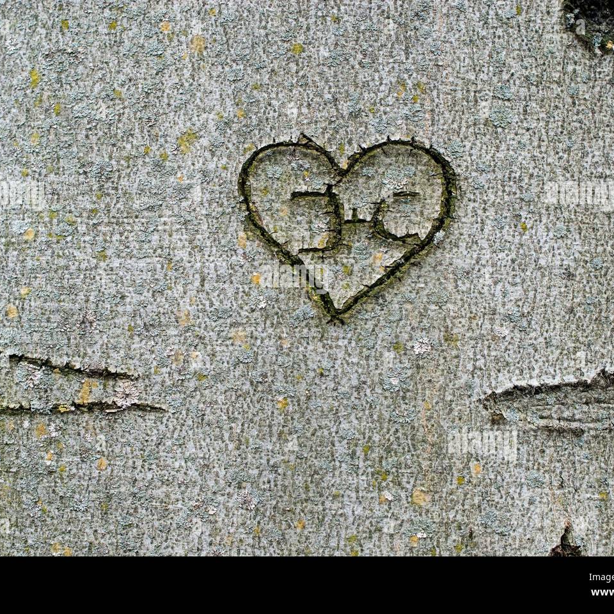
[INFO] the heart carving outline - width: 12.5 centimetres.
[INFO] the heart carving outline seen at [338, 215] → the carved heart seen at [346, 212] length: 0.5 centimetres.
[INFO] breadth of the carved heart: 12.5 centimetres.
